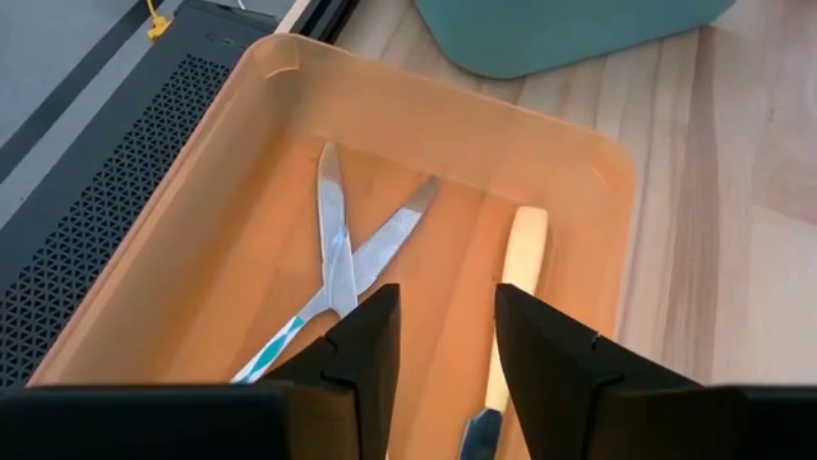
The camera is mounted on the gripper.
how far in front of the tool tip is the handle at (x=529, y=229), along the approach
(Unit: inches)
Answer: around 4.9 inches
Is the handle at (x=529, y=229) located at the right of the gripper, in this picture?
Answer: yes
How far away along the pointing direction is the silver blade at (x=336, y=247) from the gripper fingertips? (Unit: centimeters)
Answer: around 11.2 centimeters
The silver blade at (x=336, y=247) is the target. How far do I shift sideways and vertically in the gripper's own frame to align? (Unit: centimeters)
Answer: left by 5.1 centimeters / down by 2.8 centimeters
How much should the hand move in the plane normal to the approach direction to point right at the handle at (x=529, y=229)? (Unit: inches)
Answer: right by 2.2 inches / down by 0.9 inches
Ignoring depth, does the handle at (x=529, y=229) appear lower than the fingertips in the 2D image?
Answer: no
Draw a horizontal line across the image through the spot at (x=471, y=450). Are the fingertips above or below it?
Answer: above
